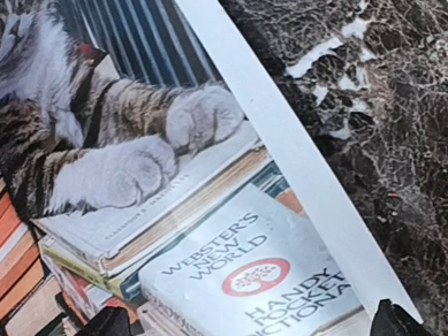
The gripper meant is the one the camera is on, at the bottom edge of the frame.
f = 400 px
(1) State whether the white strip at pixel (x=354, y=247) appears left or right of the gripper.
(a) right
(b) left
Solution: a
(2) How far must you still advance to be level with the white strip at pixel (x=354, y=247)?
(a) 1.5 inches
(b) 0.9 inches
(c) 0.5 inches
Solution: a
